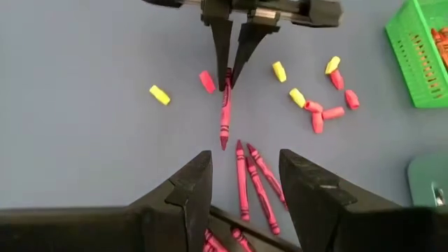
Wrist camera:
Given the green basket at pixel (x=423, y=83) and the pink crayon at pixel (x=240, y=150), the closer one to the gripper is the pink crayon.
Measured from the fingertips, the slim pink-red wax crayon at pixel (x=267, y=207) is 16.6 cm away.
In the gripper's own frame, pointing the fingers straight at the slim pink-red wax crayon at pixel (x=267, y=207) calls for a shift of 3.8 cm to the right and 11.9 cm down.
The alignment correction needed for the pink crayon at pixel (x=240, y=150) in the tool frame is 0.9 cm to the right and 6.3 cm down.
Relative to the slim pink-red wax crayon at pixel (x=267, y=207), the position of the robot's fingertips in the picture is higher.
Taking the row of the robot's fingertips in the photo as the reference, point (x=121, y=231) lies below it.
